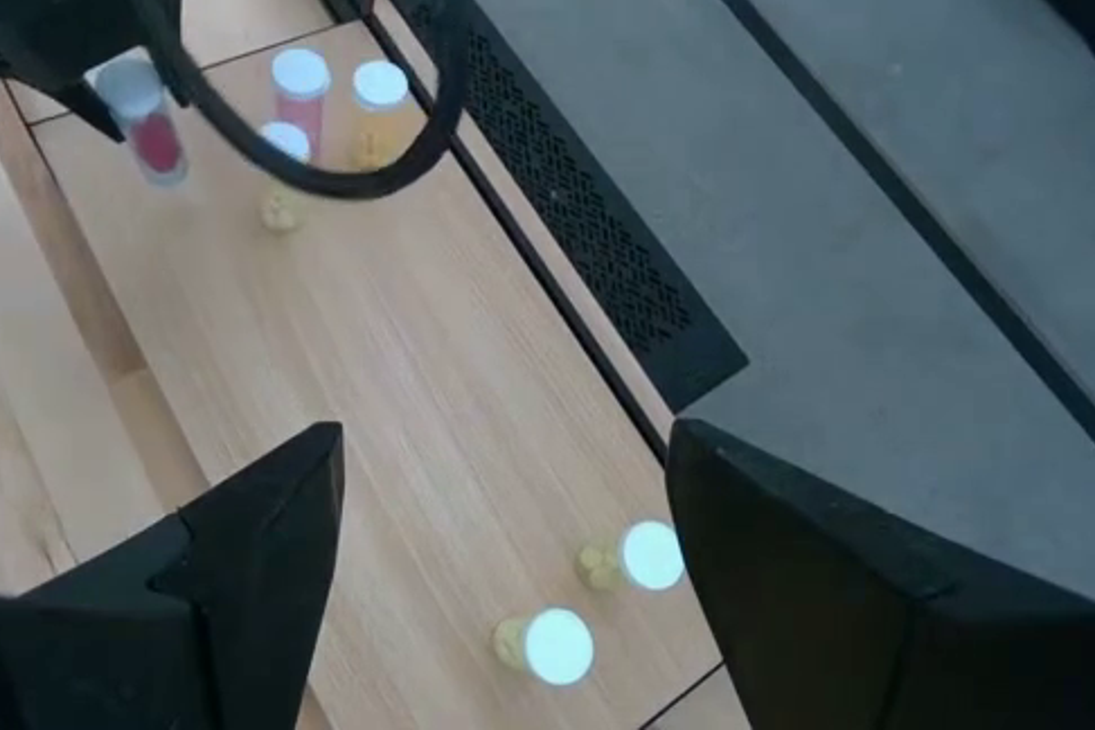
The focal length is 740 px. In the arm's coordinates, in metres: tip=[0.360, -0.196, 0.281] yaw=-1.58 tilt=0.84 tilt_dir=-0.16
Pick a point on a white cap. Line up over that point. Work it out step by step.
White cap: at (300, 66)
Spot straight below the gripper: (380, 612)
Error right in the picture ≈ -0.054 m
Error up in the picture ≈ 0.235 m
Picture right, in the arm's axes = (cos(yaw), sin(yaw)) = (cos(-1.58), sin(-1.58)) = (-0.009, -1.000)
Picture up, in the arm's axes = (-sin(yaw), cos(yaw)) = (1.000, -0.009)
Move = error right × picture right + error up × picture up = -0.054 × (-0.009, -1.000) + 0.235 × (1.000, -0.009) = (0.235, 0.052) m
Goal = tip + move = (0.360, -0.196) + (0.235, 0.052) = (0.595, -0.144) m
Distance to move = √(0.235² + 0.052²) = 0.241 m
Lined up before the move (within 0.02 m)? 0.241 ≥ 0.02, so no
